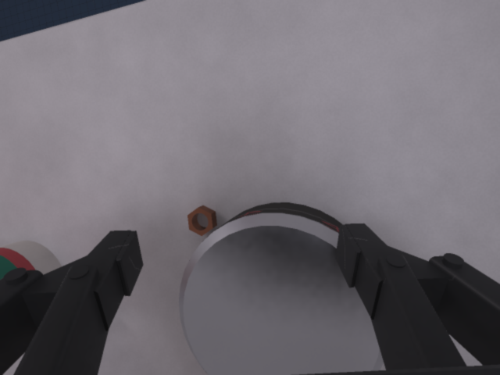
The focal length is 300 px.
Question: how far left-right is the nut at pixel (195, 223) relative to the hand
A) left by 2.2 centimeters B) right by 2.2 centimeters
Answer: A) left by 2.2 centimeters

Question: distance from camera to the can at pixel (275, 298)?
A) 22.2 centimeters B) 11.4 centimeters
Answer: B) 11.4 centimeters

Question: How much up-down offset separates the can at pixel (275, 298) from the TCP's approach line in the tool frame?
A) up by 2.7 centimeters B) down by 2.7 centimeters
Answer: B) down by 2.7 centimeters

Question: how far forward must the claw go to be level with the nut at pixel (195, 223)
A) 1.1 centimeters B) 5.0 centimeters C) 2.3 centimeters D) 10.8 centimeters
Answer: B) 5.0 centimeters

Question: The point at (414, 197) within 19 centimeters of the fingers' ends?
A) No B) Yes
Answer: B) Yes

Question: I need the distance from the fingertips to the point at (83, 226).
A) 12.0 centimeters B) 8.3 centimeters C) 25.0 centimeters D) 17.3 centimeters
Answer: A) 12.0 centimeters

